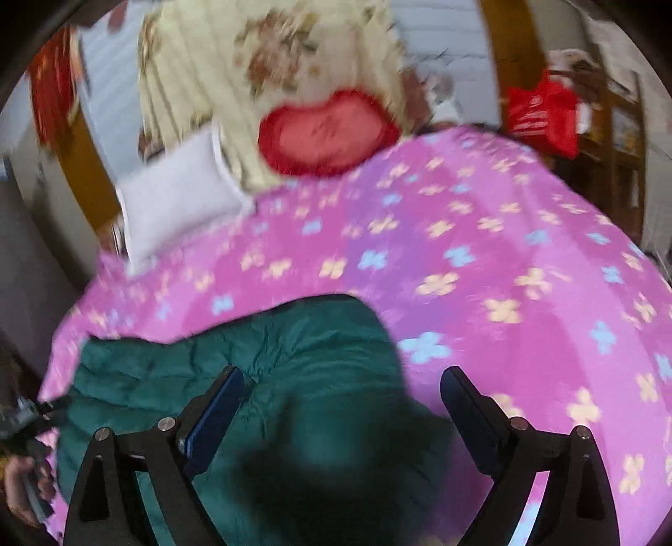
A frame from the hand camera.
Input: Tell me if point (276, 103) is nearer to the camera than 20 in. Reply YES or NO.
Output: NO.
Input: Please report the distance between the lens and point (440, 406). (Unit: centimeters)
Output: Point (440, 406) sits about 18 cm away.
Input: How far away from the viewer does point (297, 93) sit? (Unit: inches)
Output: Somewhere near 26 in.
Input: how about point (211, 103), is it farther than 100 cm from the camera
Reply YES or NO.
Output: NO.
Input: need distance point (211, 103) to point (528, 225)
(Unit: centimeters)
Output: That's roughly 95 cm.
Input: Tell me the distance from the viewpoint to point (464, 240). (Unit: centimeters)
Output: Estimated at 32 cm.
